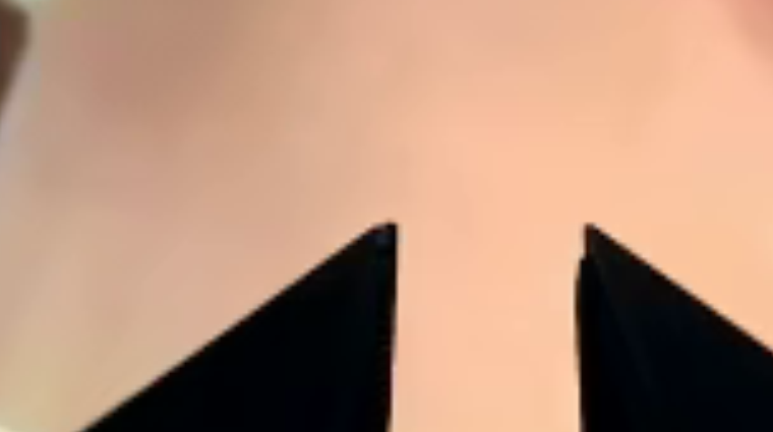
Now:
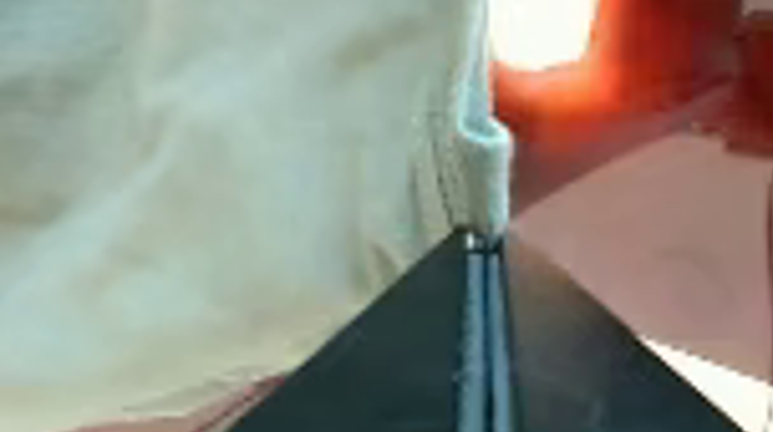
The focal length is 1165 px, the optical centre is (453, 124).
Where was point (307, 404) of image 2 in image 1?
on the gripper
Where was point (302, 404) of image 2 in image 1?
on the gripper
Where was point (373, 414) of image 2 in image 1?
on the gripper
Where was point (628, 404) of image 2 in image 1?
on the gripper
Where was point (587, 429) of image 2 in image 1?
on the gripper
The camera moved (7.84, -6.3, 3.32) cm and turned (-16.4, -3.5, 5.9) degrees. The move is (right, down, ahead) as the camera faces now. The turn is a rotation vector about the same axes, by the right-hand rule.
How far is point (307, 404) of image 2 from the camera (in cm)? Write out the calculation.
Match in image 1: it moves with the camera, so can't triangulate
Depth: about 11.1 cm
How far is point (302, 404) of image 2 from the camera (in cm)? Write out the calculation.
Match in image 1: it moves with the camera, so can't triangulate
Depth: about 11.1 cm
